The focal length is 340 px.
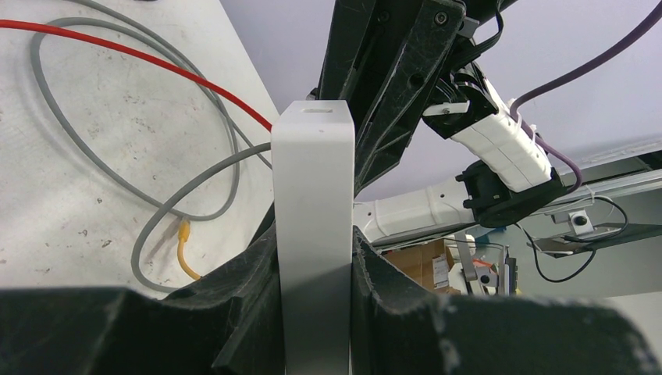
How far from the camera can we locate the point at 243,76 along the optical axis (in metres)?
0.679

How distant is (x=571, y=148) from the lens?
0.822m

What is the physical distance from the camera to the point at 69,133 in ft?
1.094

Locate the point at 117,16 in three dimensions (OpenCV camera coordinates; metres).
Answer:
(-0.269, -0.222, 0.424)

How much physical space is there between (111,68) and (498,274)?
0.954 metres

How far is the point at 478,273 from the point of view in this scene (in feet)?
3.036

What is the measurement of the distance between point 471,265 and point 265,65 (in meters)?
0.743

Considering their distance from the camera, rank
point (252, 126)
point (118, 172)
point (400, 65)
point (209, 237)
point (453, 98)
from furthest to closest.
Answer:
point (252, 126) > point (209, 237) > point (118, 172) > point (453, 98) > point (400, 65)

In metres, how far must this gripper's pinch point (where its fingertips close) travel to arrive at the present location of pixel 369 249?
0.046

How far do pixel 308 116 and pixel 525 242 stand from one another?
94.1cm

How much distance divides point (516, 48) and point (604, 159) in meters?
0.390

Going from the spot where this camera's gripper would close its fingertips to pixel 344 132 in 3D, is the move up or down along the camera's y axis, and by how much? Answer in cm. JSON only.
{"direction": "up", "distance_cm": 3.2}

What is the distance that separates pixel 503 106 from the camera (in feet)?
1.165

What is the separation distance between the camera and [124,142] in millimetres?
390

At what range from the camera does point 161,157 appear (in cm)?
43.3

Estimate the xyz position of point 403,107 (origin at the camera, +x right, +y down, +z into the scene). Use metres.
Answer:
(0.039, -0.045, 0.179)

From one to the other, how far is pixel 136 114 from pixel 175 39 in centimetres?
17.3

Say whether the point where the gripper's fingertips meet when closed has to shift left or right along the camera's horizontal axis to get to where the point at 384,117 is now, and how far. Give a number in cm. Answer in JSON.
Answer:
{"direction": "right", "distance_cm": 3.4}

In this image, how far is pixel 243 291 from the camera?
7.5 centimetres

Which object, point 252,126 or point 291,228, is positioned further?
point 252,126

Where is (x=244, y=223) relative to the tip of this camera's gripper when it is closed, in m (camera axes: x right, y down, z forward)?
(-0.133, 0.036, 0.406)

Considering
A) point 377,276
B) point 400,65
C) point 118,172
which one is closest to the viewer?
point 377,276

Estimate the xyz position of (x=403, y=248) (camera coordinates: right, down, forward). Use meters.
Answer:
(0.225, 0.173, 1.025)

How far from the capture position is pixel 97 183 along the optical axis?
13.68 inches

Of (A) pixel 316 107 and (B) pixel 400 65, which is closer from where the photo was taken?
(A) pixel 316 107

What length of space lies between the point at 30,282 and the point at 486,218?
521 millimetres

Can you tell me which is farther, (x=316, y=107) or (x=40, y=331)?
(x=316, y=107)
